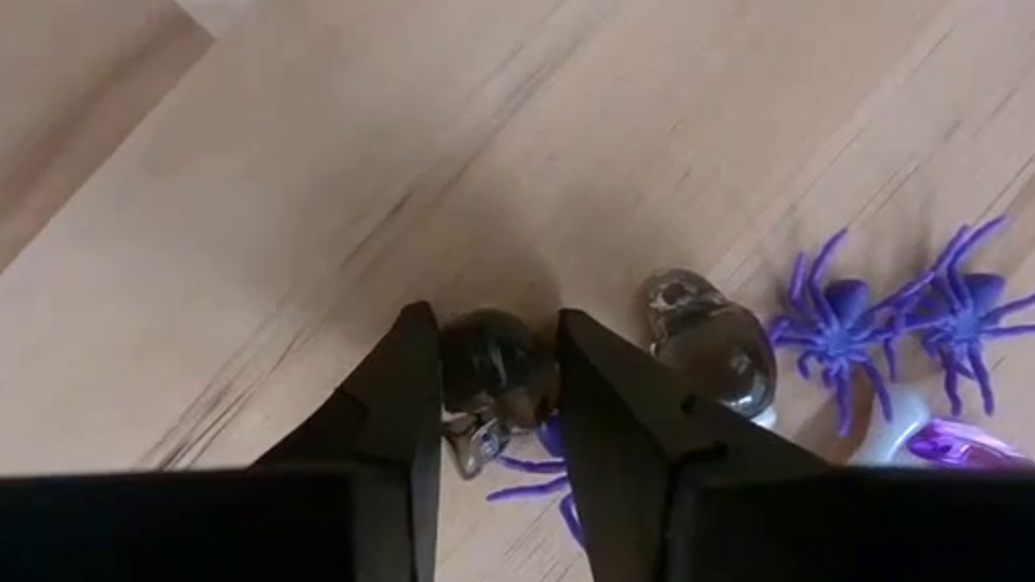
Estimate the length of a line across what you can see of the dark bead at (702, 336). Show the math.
Actual span ~ 2.4 cm
Edges: (649, 296), (775, 390)
Span in pixels = sqrt((775 - 649)**2 + (390 - 296)**2) = 157 px
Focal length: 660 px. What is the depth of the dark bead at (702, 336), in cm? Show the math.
Distance from the camera = focal length * actual span / span in pixels = 660 * 2.4 / 157 = 10.1 cm
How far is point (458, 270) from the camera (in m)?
0.106
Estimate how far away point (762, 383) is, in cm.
10.0
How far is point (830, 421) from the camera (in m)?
0.113
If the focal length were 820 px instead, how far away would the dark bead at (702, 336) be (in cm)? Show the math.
Distance from the camera = focal length * actual span / span in pixels = 820 * 2.4 / 157 = 12.5 cm
